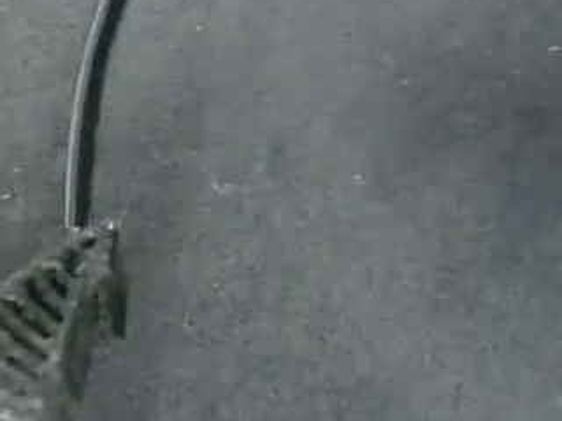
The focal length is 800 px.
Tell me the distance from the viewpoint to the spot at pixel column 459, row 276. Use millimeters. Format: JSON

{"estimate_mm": 183}

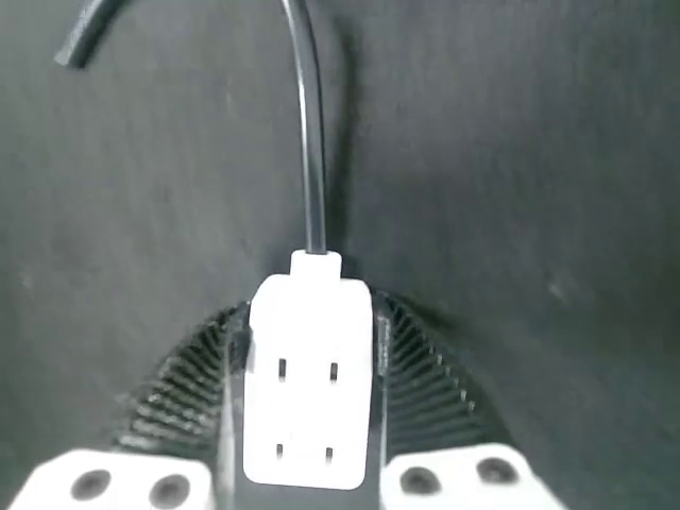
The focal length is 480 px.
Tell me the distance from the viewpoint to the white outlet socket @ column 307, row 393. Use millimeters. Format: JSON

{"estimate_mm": 116}

